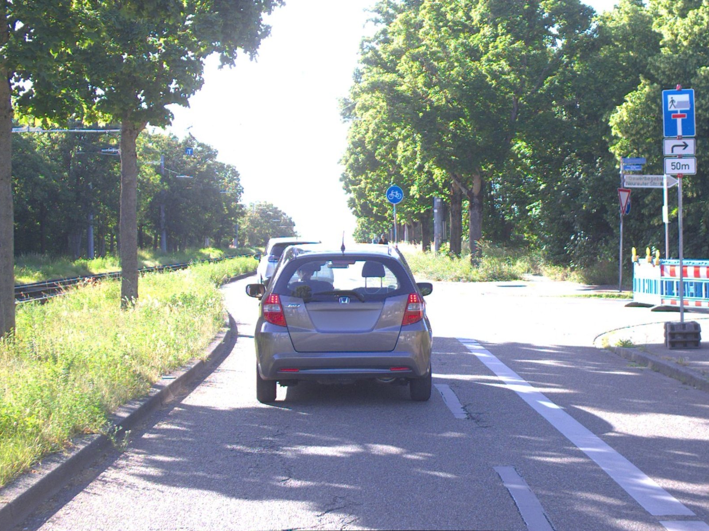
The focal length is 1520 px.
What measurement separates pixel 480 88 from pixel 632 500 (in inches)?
1584

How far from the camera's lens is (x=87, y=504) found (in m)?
8.92

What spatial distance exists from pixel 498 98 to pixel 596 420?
122 ft

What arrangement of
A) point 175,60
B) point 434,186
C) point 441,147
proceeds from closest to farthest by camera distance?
point 175,60
point 441,147
point 434,186

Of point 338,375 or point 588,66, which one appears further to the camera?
point 588,66

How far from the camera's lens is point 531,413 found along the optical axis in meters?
13.8

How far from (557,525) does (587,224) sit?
1700 inches

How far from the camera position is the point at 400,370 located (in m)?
13.3

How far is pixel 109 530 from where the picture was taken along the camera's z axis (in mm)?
8140

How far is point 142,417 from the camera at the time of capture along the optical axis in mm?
12281

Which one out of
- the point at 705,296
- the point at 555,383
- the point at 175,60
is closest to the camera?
the point at 555,383

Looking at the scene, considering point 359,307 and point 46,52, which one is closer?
point 359,307

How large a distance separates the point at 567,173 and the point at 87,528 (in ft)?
174

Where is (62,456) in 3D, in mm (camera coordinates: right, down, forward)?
(-1848, 1204, 9628)

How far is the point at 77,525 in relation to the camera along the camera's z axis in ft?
27.4

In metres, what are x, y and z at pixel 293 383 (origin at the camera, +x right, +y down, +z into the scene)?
(-0.53, 1.02, 13.26)

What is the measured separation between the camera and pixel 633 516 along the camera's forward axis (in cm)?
871

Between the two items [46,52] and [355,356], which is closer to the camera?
[355,356]

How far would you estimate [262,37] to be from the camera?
27.9 m

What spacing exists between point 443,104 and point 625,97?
6.11m

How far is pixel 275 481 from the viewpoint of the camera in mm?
9873

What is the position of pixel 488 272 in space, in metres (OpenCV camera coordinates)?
(4.44, 0.22, 50.22)

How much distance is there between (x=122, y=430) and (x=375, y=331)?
3058 mm
